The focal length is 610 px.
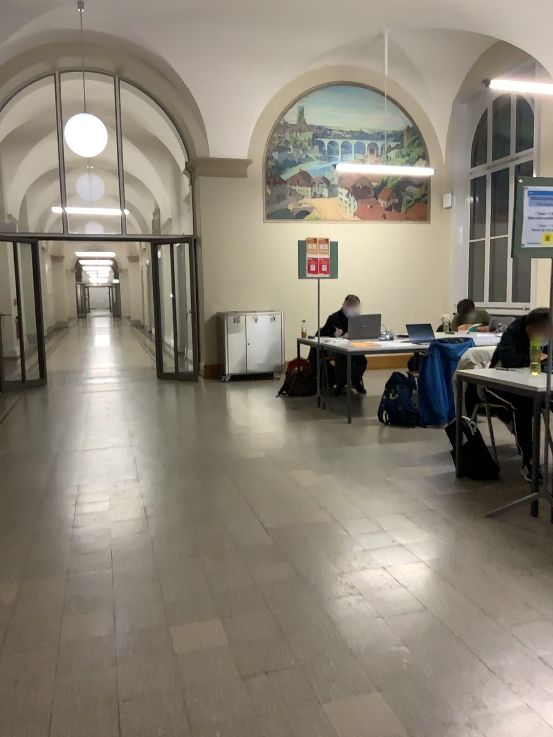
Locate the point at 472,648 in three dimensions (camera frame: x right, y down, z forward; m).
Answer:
(0.69, 1.01, 2.16)

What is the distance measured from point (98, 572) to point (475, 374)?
8.14 feet

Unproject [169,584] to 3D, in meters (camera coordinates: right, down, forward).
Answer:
(-0.46, 0.97, 2.66)

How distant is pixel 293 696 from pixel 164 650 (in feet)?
1.71

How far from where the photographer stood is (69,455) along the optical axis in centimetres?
479

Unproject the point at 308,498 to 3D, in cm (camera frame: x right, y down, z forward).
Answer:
(20, 84, 374)

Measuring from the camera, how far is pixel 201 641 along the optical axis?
2227 millimetres

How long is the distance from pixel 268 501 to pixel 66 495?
1.29 metres

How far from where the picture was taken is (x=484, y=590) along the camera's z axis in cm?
257

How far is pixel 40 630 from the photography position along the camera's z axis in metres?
2.33

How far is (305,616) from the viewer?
93.9 inches

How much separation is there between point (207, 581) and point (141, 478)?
1638 mm

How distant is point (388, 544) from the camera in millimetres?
3045

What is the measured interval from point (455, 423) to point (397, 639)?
2.20 m

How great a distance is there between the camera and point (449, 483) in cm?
394

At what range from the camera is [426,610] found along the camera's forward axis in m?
2.41

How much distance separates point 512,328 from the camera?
13.7 feet
